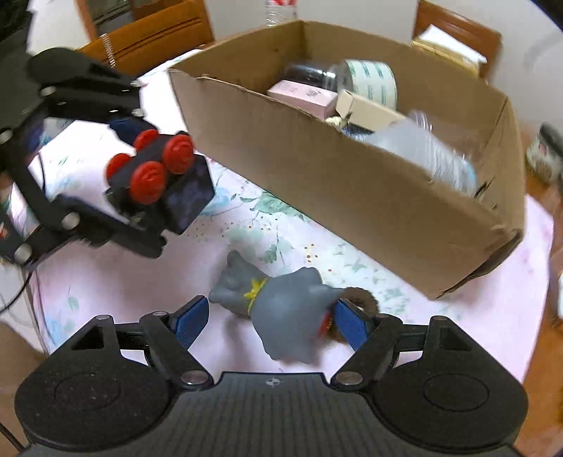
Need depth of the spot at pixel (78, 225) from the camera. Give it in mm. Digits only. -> 94
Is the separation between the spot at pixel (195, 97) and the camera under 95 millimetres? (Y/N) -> N.
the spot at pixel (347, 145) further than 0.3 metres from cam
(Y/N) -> N.
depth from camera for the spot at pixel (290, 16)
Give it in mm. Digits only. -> 378
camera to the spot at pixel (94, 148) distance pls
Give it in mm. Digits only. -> 309
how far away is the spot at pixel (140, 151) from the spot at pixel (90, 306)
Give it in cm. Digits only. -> 16.5
